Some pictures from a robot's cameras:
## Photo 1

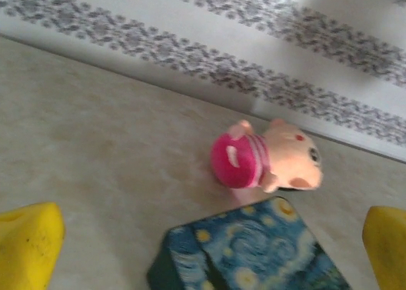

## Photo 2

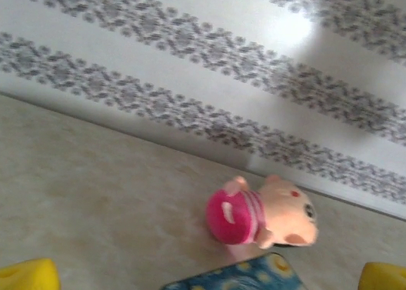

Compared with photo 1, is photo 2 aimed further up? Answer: Yes.
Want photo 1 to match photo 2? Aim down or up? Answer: Up.
